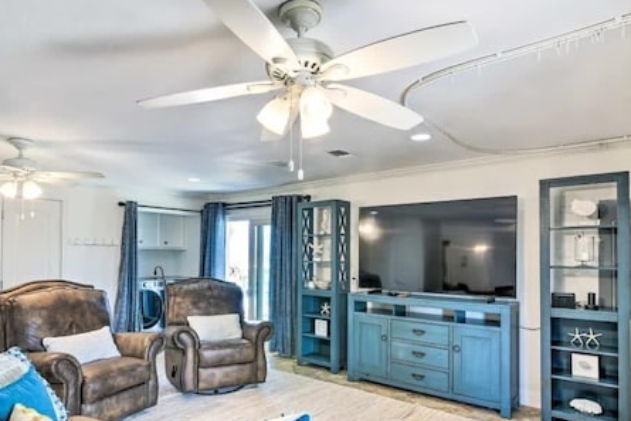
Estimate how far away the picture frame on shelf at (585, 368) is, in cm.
340.8
